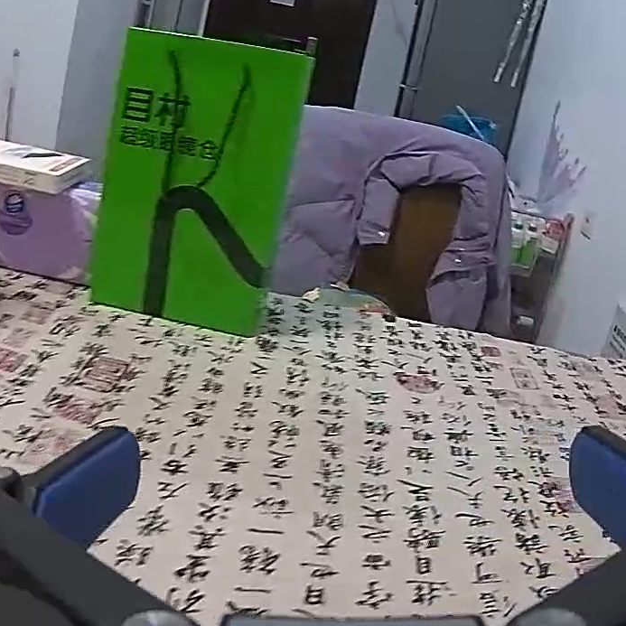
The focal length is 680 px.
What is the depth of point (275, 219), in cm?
63.4
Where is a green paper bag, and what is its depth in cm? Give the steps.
Pixel: (206, 115)
Opposite edges: (167, 318), (222, 40)
Size in pixels = sqrt((222 - 167)^2 + (318 - 40)^2) = 283 px
Actual size ≈ 27.3 cm
Depth = focal length * actual size / size in pixels = 680 * 27.3 / 283 = 65.6 cm
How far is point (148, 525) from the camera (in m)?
0.369
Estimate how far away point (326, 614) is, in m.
0.333
